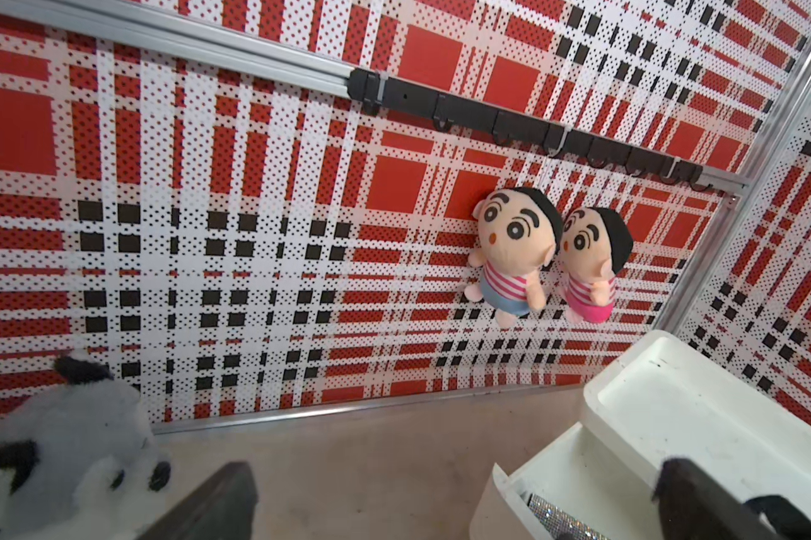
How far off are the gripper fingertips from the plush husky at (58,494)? 33.3 centimeters
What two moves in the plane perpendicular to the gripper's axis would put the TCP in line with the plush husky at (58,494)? 25.9 centimeters to the left; 17.5 centimeters down
